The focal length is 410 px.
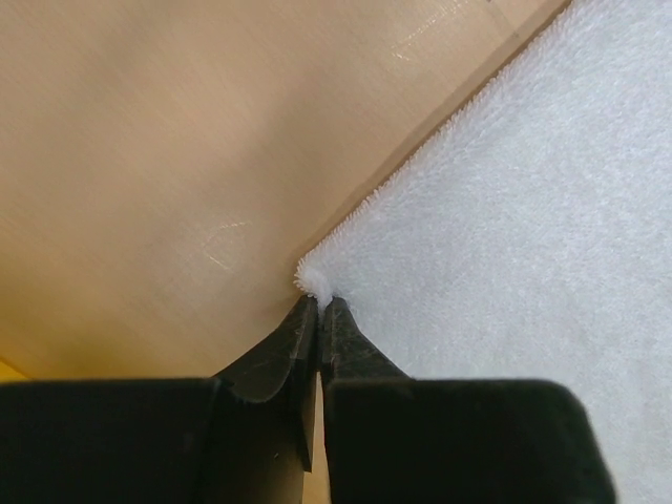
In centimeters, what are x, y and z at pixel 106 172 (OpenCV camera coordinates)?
(-7.7, -2.8, 13.6)

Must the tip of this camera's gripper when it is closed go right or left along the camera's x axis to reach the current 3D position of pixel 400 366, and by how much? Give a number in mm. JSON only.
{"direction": "right", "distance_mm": 30}

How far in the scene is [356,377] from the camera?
77 mm

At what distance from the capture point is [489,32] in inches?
4.97

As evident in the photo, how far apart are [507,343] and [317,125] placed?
4.24 inches

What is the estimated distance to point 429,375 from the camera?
0.527 feet

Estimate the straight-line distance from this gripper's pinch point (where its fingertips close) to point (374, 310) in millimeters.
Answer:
19

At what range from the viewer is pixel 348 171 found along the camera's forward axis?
0.453 feet

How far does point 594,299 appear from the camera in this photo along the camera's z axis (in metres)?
0.15

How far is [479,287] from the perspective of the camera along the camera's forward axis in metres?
0.15

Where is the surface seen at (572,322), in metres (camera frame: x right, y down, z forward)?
(0.089, 0.025, 0.156)

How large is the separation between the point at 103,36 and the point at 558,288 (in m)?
0.17

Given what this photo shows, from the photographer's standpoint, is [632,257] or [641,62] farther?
[632,257]

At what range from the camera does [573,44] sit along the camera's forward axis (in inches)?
4.95

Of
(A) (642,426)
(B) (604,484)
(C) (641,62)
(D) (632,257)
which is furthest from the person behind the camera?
(A) (642,426)

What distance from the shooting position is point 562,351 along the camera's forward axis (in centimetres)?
16.0

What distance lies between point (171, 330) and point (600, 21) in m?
0.18

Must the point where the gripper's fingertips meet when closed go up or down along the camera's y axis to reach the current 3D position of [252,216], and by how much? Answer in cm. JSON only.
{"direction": "up", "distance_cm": 3.0}

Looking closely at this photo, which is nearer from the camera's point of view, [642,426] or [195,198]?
[195,198]

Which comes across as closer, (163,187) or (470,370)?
(163,187)

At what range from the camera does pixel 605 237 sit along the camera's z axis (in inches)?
5.73

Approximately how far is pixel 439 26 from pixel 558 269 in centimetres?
9.3

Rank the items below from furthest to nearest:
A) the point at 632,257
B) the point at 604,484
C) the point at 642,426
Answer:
the point at 642,426 → the point at 632,257 → the point at 604,484

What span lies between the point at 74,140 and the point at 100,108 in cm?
1.4

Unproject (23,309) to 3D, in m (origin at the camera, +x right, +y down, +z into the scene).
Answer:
(-0.116, 0.019, 0.149)

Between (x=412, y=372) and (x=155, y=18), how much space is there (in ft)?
0.49

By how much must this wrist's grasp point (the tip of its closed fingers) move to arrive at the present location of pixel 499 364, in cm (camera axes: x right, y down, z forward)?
(6.9, 2.6, 1.1)
